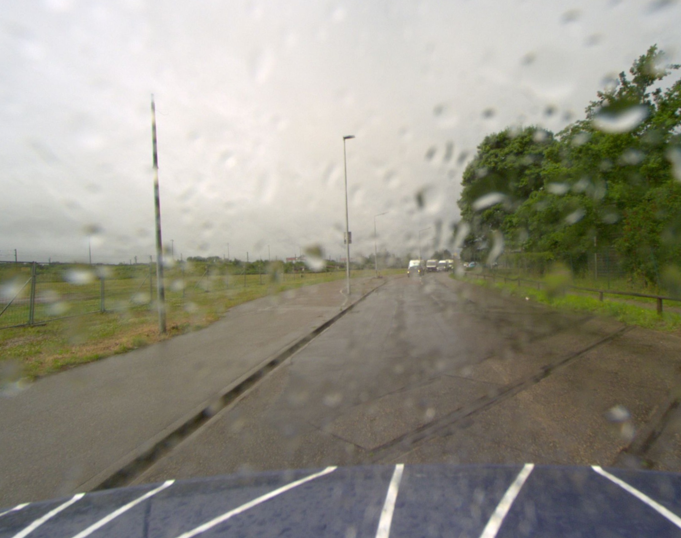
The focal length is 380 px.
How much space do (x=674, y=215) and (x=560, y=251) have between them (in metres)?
14.1

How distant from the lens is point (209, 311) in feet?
49.8

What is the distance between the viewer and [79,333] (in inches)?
460

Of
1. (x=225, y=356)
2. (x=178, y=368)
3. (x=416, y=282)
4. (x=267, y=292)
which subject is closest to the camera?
(x=178, y=368)

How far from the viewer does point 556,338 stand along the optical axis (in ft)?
24.9

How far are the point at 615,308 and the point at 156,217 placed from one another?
12.0m

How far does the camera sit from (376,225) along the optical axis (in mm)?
50969

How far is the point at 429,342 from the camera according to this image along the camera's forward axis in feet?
26.7

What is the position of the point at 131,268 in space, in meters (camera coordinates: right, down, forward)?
(-8.76, 0.00, 18.31)

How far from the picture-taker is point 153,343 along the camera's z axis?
9101mm

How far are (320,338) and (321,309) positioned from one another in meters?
5.96

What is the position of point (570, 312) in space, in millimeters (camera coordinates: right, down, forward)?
(6912, 1299, 10473)

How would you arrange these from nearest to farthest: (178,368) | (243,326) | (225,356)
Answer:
(178,368) → (225,356) → (243,326)

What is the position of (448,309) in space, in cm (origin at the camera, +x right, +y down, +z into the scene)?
(387, 142, 1299)

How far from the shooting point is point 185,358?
25.1ft

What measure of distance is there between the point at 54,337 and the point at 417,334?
945 cm

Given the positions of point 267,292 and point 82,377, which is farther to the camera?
point 267,292

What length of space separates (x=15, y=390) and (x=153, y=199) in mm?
4533

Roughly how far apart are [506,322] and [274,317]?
24.2 ft

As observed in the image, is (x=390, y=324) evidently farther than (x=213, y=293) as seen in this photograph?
No

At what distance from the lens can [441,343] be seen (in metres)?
7.82

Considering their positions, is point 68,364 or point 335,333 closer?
point 68,364

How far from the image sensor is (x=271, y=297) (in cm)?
2108
